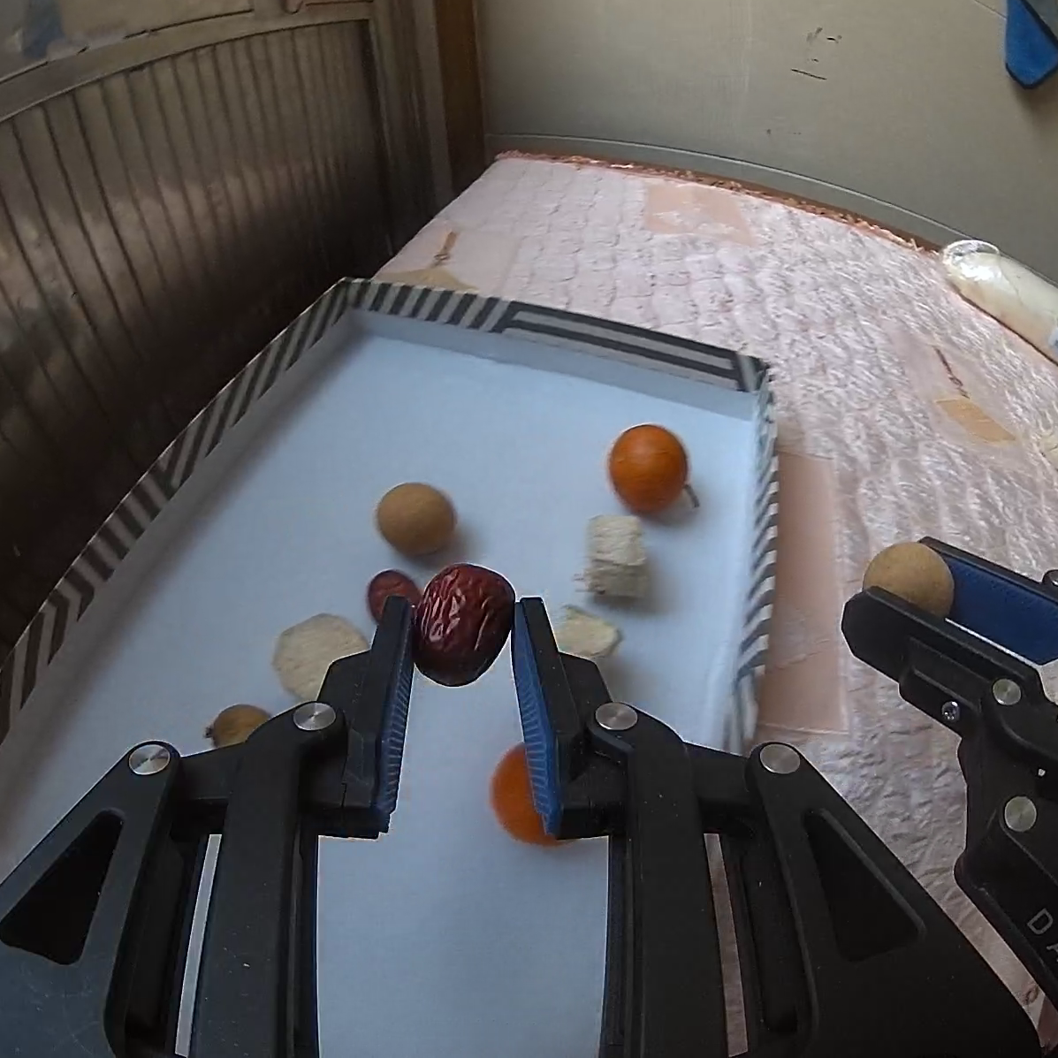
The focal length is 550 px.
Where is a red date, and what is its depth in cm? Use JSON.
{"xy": [465, 621], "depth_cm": 11.3}
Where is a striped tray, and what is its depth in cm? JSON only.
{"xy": [132, 520], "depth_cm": 18.6}
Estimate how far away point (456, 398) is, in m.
0.258
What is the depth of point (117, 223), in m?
0.259
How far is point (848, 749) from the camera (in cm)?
13.4
